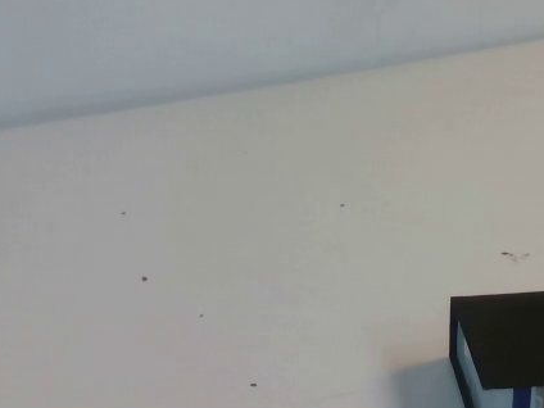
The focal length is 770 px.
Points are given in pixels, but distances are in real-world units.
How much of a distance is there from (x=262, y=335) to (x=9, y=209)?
0.232m

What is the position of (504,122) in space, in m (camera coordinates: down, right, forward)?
(-0.058, 0.166, 0.546)

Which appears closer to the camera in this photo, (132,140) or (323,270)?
(323,270)

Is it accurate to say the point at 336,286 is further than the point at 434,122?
No

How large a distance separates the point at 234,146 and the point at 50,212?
0.136m

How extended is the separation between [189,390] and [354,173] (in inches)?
8.11

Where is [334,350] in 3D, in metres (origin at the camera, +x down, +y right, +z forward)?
(0.069, 0.029, 0.364)

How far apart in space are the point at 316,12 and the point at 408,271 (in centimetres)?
31.0

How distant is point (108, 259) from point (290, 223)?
107 mm

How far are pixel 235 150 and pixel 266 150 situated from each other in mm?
23

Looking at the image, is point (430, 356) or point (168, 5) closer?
point (430, 356)

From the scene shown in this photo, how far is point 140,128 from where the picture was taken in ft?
2.023

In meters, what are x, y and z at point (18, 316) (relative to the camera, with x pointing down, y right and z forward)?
(0.059, -0.132, 0.416)

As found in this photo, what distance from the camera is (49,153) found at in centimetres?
59.5

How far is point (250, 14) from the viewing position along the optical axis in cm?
63.9

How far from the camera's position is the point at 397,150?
1.733 feet

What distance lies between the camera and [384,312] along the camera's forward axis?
1.256 feet

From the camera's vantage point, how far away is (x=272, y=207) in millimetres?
482

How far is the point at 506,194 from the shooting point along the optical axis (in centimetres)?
46.3

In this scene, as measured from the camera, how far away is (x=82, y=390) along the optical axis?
36.1cm

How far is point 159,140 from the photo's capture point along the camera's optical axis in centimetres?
59.3
